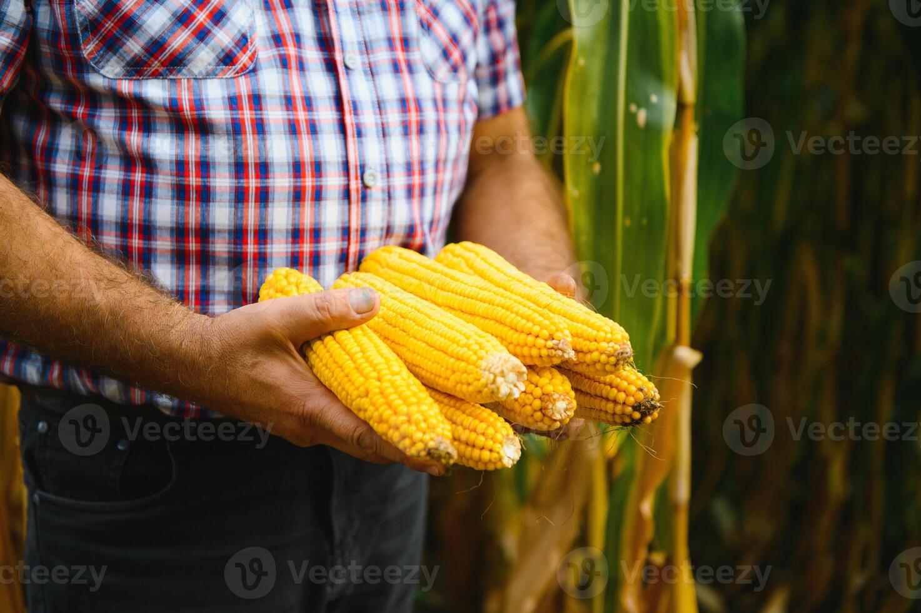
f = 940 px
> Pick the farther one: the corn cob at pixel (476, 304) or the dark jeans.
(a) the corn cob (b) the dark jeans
b
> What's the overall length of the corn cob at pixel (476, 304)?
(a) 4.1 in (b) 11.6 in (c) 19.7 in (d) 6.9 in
d
